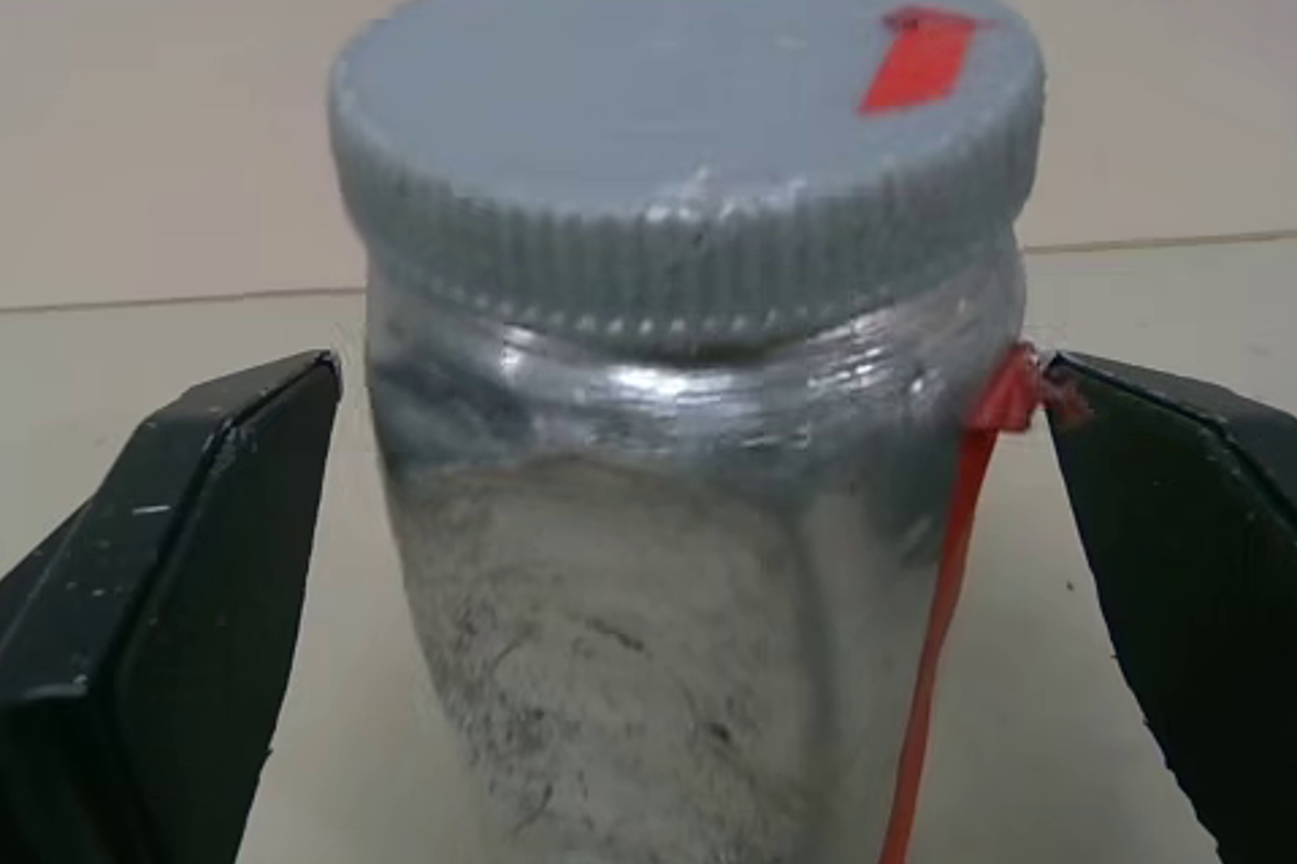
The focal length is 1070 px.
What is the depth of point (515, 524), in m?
0.07
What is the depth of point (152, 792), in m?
0.06
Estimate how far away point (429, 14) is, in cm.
8.2
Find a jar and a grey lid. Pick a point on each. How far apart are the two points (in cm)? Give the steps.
Jar: pixel (694, 296), depth ≈ 6.2 cm
Grey lid: pixel (599, 144), depth ≈ 6.4 cm
Difference across the image ≈ 1.1 cm
Depth difference = 6.4 − 6.2 = 0.2 cm
Distance = √(difference across the image² + depth difference²) = √(1.1² + 0.2²) = 1.1 cm
